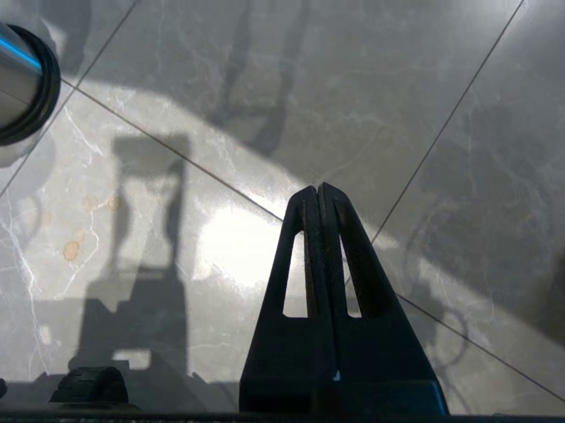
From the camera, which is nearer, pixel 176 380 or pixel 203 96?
pixel 176 380

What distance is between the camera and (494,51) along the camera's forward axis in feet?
2.124

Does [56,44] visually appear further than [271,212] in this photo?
Yes

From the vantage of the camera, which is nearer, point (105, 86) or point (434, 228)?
point (434, 228)

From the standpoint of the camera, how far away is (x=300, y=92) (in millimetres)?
662

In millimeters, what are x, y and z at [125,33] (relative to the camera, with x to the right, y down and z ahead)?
(-290, -327, 690)

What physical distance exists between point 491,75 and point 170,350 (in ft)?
2.380

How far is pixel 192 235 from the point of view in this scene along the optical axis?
2.122 ft

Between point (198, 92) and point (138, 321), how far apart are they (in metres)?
0.413

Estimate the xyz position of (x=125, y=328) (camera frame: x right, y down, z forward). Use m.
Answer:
(-0.268, 0.200, 0.637)

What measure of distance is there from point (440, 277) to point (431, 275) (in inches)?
0.61

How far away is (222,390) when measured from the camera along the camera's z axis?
615mm

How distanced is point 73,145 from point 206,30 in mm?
319

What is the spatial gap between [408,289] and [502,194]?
225 millimetres

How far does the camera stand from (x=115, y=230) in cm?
65.5

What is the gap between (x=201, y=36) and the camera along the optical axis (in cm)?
68.2

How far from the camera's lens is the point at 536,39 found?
2.119 ft

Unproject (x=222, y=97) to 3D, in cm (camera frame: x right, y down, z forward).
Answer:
(-10.7, -20.2, 66.9)

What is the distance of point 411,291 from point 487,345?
0.148 metres

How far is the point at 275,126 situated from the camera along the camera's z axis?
659 millimetres

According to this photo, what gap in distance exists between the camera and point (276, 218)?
63.7 cm
